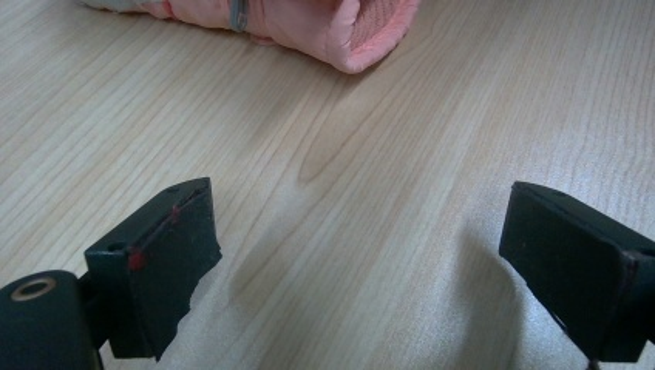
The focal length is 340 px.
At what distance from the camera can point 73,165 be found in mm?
134

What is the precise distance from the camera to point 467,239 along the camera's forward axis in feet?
0.34

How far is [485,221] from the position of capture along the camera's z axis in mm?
107

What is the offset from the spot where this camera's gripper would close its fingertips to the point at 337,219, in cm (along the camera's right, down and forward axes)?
(-0.6, 0.4, -0.1)

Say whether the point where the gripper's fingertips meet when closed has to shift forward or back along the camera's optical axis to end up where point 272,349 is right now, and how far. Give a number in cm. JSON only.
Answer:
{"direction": "back", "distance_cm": 1.8}

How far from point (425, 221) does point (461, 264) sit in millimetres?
17

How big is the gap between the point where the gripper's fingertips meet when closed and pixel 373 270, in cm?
2.2

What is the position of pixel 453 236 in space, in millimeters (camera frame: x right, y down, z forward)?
(40, 16, 106)

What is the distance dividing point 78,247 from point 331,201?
0.09 meters

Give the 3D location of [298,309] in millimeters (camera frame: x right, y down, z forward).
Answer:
(-9, 37, 100)

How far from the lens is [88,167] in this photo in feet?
0.43

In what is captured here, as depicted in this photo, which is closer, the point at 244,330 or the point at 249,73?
the point at 244,330

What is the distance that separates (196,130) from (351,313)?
3.67 inches

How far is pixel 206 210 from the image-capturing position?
89mm

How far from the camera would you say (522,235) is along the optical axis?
0.269 ft

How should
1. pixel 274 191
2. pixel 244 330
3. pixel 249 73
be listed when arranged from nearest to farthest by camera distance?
pixel 244 330 → pixel 274 191 → pixel 249 73

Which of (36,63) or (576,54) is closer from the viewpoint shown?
(576,54)

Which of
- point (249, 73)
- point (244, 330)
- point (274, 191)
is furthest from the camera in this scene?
point (249, 73)

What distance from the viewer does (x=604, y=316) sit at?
2.42 inches

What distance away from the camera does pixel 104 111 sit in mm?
146

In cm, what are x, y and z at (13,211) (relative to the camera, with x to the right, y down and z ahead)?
(-11.9, 1.0, 12.6)

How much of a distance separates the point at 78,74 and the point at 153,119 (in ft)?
0.18

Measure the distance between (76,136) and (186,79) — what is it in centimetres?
5.2

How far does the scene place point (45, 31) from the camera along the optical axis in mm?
178

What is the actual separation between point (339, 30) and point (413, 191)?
0.207 ft

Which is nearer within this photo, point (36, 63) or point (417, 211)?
point (417, 211)

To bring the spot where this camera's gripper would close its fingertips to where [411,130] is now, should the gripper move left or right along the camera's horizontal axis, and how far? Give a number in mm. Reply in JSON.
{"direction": "right", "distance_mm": 22}
